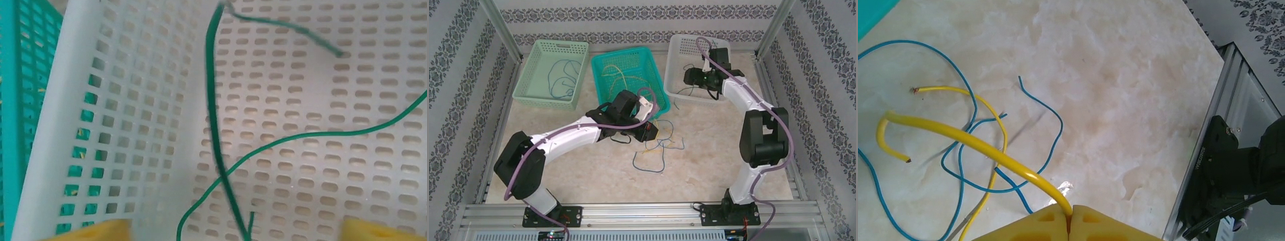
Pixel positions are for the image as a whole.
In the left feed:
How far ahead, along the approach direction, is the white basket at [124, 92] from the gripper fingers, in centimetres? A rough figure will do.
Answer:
That'd be 10 cm.
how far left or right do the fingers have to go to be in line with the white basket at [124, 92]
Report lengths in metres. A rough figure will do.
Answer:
Best guess: 0.07 m left.
